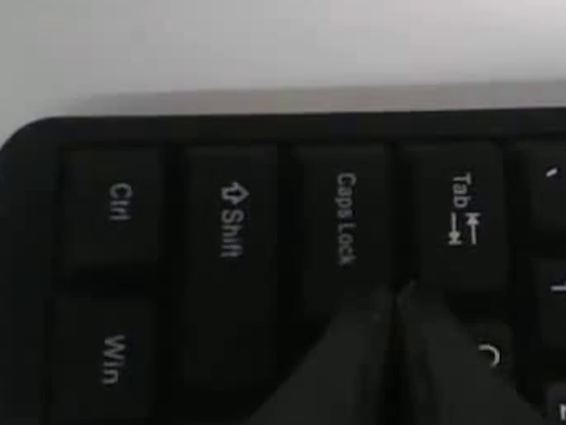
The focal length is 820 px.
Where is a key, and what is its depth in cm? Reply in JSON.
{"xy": [458, 178], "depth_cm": 13.7}
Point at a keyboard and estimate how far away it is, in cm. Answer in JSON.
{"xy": [163, 261], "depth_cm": 13.4}
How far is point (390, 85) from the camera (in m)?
0.16
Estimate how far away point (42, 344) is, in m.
0.13
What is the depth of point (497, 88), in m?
0.16
